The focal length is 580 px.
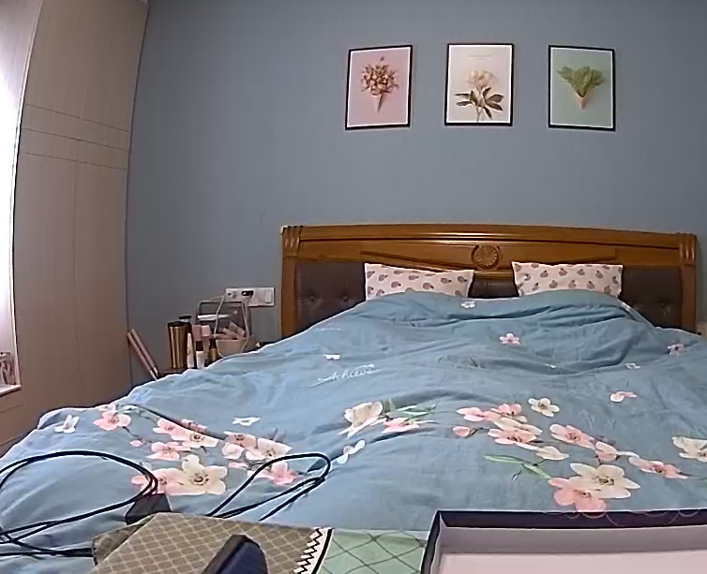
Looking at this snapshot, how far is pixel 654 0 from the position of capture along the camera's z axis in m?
2.227

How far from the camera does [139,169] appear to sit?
2.907 meters

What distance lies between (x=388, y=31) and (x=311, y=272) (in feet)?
3.881

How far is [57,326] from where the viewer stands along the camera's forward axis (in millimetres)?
2407

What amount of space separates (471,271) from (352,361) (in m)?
0.972

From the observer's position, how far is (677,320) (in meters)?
2.143

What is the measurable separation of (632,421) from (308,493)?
2.233 ft

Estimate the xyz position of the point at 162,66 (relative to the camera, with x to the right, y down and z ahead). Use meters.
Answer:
(-1.081, -1.196, 2.867)

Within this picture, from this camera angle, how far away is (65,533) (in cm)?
64.0

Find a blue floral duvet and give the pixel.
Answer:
(491, 408)

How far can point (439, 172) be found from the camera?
2507mm

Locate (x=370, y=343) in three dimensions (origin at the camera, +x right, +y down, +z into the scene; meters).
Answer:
(0.054, 0.174, 1.798)

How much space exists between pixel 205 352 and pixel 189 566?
222.6cm

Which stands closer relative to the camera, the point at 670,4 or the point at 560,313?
the point at 560,313

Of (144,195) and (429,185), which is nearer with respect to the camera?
(429,185)

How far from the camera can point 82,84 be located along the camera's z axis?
2.486 m

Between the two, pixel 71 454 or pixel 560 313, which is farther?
pixel 560 313

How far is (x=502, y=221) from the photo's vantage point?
2443mm
